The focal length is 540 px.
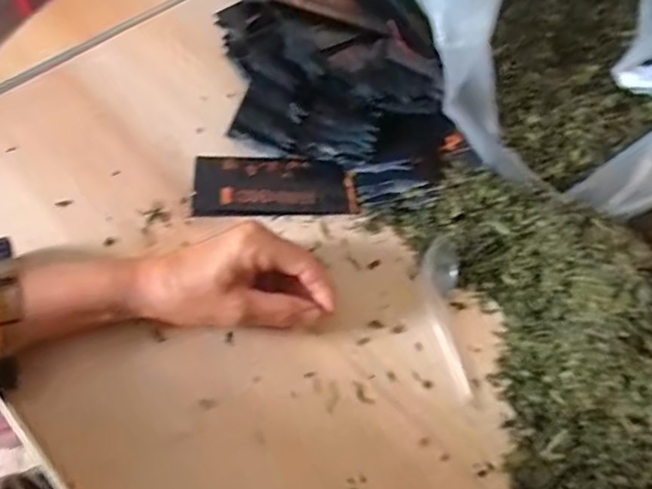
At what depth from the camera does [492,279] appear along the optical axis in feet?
1.354

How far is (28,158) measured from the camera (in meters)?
0.433

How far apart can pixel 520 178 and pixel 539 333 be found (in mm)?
111

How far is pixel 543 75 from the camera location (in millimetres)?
481

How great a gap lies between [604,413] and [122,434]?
280mm

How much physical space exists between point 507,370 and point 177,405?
21.8 centimetres

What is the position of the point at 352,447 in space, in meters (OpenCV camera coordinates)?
(0.014, 0.123, 0.351)

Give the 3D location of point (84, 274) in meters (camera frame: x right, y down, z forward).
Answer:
(-0.155, 0.019, 0.336)

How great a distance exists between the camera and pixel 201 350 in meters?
0.371

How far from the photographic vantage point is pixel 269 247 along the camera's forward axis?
34.0cm

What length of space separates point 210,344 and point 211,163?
149 mm

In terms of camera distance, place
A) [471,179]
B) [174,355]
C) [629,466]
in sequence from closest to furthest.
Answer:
[629,466] → [174,355] → [471,179]

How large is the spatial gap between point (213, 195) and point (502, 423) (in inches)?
10.01

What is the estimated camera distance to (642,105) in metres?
0.472

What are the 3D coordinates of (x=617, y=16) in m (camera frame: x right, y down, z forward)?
(0.269, -0.214, 0.514)

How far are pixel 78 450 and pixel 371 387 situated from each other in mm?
186

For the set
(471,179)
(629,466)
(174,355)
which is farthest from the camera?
(471,179)

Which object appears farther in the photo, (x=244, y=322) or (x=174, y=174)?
(x=174, y=174)

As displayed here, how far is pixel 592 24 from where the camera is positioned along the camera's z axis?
1.709 ft

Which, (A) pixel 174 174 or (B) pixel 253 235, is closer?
(B) pixel 253 235

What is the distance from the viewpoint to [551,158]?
45.4cm

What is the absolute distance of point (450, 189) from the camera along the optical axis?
0.412 meters
